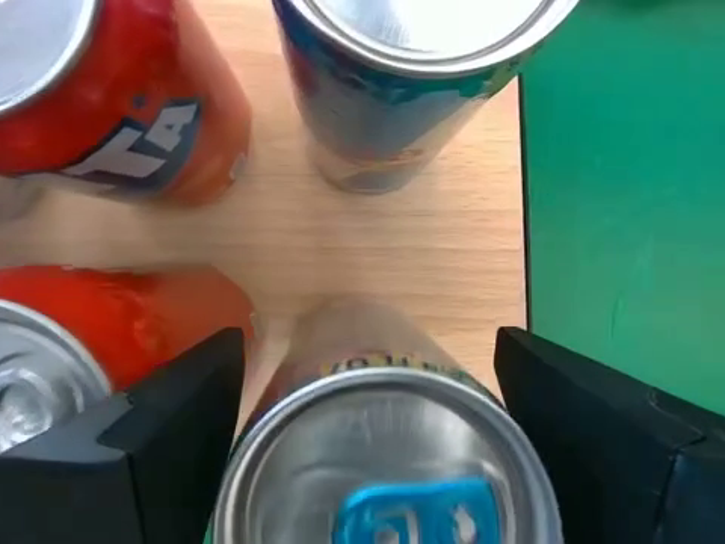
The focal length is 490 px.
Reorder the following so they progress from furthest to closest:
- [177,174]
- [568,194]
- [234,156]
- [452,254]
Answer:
[568,194]
[452,254]
[234,156]
[177,174]

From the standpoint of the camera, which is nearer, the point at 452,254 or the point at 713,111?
the point at 452,254

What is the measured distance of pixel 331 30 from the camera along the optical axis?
0.070 metres

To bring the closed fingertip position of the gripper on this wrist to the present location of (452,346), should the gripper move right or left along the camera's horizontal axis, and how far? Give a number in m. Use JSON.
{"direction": "right", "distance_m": 0.034}

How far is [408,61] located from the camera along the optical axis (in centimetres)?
7.2

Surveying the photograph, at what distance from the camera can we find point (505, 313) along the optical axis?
0.211 metres

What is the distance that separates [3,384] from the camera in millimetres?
80

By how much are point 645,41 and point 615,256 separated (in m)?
0.110

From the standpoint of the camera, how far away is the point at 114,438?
5.9cm

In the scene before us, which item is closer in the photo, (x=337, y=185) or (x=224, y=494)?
(x=224, y=494)

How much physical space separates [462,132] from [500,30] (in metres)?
0.138

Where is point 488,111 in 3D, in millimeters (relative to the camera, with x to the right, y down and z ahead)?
(52, -67, 207)

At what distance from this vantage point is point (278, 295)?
205 millimetres

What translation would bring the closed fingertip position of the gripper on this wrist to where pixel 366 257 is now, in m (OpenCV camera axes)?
(-0.003, -0.025, 0.097)

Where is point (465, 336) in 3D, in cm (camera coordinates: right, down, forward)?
(4.3, 2.7, 21.0)

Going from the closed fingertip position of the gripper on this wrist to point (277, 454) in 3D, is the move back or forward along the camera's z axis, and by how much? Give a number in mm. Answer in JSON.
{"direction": "back", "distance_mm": 36}

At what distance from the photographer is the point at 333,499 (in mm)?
74

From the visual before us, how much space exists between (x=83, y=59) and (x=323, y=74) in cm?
4.2

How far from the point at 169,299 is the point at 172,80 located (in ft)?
0.165

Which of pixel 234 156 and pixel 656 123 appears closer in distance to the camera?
pixel 234 156

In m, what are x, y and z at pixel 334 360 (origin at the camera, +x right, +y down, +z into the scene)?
(-0.005, 0.015, 0.081)

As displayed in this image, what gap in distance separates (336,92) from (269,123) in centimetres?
12.0

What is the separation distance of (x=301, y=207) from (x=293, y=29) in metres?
0.127

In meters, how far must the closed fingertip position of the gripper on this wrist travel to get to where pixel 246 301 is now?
0.105

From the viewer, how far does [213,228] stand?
0.662 feet

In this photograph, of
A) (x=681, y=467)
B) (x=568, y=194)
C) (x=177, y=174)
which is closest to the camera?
(x=681, y=467)

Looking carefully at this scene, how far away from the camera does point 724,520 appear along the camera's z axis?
0.057m
